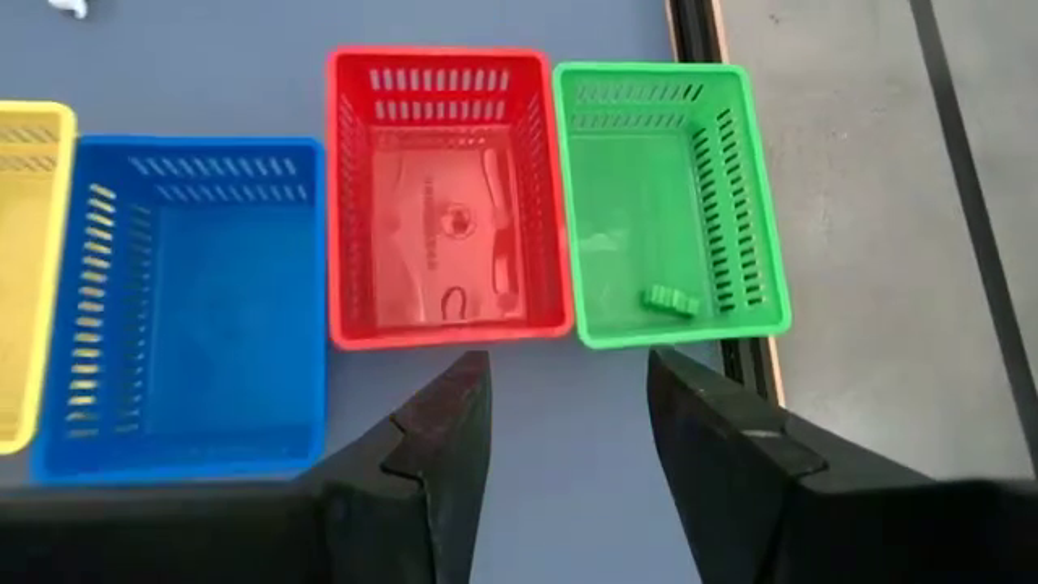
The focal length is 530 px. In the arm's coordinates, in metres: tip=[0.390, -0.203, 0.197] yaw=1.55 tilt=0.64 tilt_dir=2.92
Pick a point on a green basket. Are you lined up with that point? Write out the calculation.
Green basket: pixel (678, 276)
Where the gripper would land if lowered straight down: (483, 415)
Error right in the picture ≈ 0.117 m
Error up in the picture ≈ 0.083 m
Picture right, in the arm's axes = (cos(yaw), sin(yaw)) = (cos(1.55), sin(1.55)) = (0.021, 1.000)
Picture up, in the arm's axes = (-sin(yaw), cos(yaw)) = (-1.000, 0.021)
Move = error right × picture right + error up × picture up = 0.117 × (0.021, 1.000) + 0.083 × (-1.000, 0.021) = (-0.081, 0.119) m
New position = tip + move = (0.390, -0.203) + (-0.081, 0.119) = (0.309, -0.084) m
Distance to move = √((-0.081)² + 0.119²) = 0.144 m
Lined up (within 0.02 m)? 0.144 ≥ 0.02, so no
